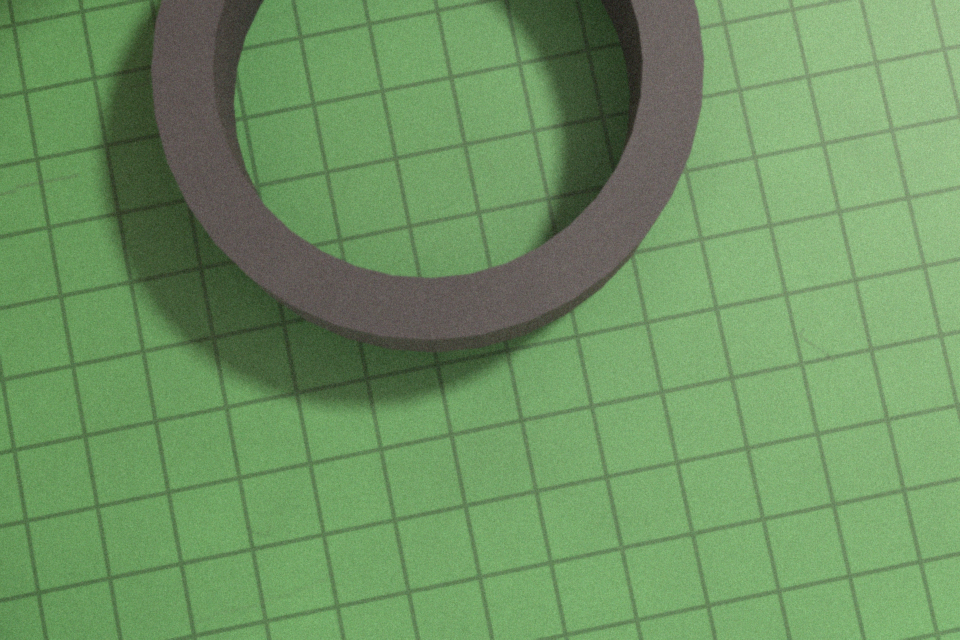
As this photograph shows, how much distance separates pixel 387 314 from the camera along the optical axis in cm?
26.9

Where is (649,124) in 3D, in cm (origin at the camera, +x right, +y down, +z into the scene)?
(3.0, -3.4, 27.3)

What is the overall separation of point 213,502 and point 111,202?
0.198ft

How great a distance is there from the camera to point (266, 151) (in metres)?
0.297

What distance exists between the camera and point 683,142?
27.3 centimetres

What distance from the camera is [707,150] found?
297mm

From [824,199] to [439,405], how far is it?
8.3 cm

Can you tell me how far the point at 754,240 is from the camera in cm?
29.5

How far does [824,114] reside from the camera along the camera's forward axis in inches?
11.73

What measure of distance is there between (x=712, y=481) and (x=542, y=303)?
0.166ft

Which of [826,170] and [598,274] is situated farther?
[826,170]

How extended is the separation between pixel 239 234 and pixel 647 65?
0.078 meters

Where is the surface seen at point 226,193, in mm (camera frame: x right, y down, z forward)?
(-44, -22, 272)

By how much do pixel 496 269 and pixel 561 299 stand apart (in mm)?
12

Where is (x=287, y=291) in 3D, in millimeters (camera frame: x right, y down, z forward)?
(-33, -5, 270)

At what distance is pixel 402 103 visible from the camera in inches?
11.74

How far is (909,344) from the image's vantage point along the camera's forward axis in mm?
293

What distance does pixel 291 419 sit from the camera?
29.1 centimetres
